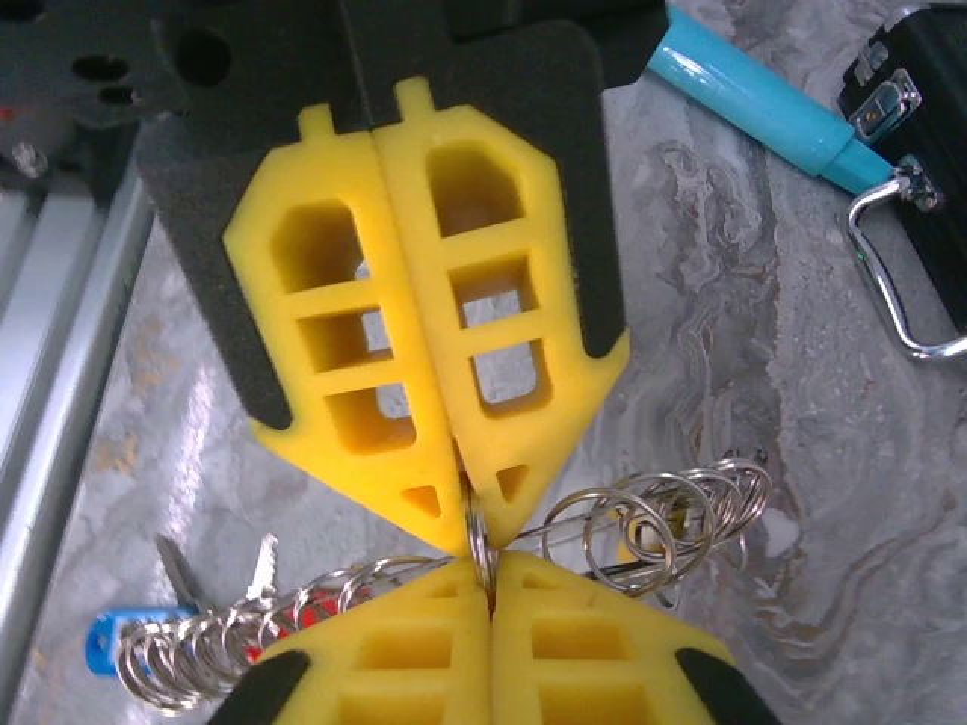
Query: Needed: the hand-frame displacement taking the fingertips to the metal handle at column 901, row 188. [millimetres]
Result: Right 227 millimeters; up 22 millimeters; forward 260 millimeters.
